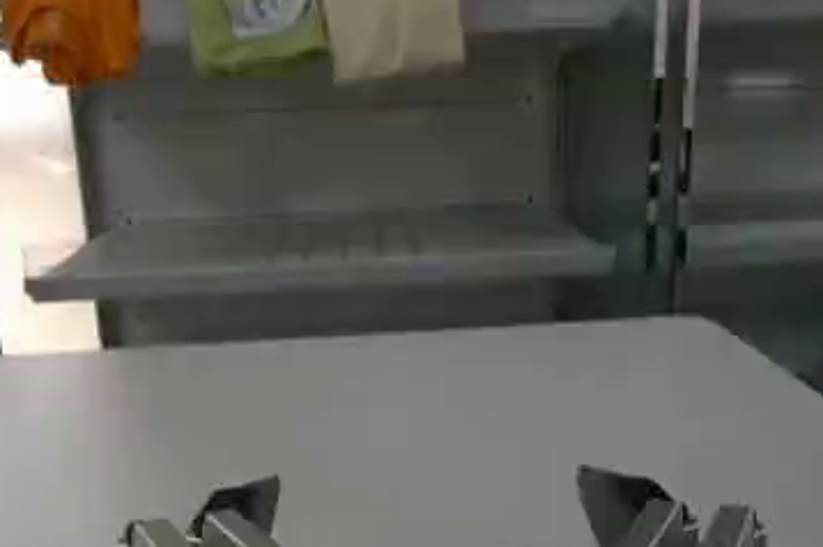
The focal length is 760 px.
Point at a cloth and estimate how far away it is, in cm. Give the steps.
Pixel: (394, 19)
Edges: (327, 24), (457, 10)
Span in pixels = sqrt((457 - 327)**2 + (24 - 10)**2) = 131 px
Actual span ~ 18.3 cm
Depth = focal length * actual span / span in pixels = 760 * 18.3 / 131 = 106.2 cm
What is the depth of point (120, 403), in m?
0.518
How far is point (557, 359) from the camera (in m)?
0.565
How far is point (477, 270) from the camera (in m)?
1.170
